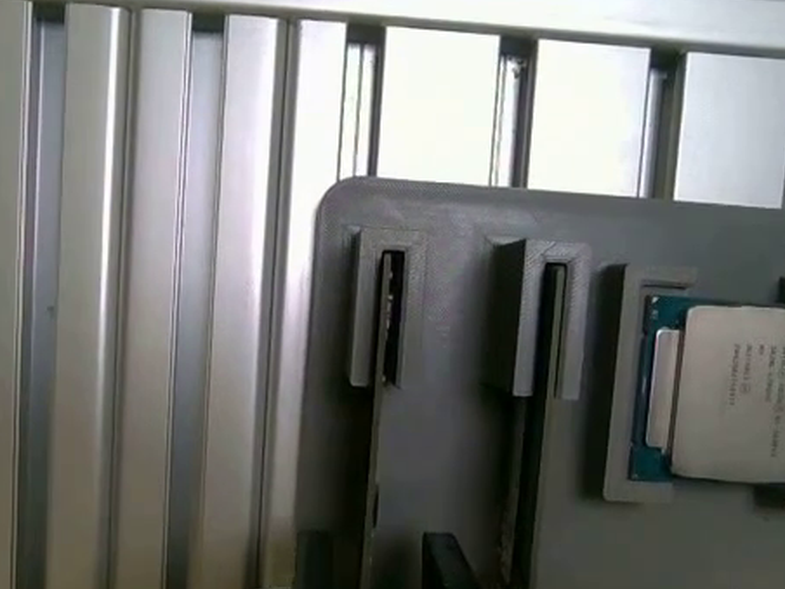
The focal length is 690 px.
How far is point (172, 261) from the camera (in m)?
0.179
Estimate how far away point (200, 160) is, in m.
0.179
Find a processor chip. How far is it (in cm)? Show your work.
Location: (754, 362)
Edges: (744, 481), (762, 308)
Size in pixels = √((762 - 744)² + (481 - 308)²) = 174 px
Physical size ≈ 4.2 cm
Distance = focal length × physical size / size in pixels = 690 × 4.2 / 174 = 16.7 cm
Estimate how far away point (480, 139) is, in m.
0.178
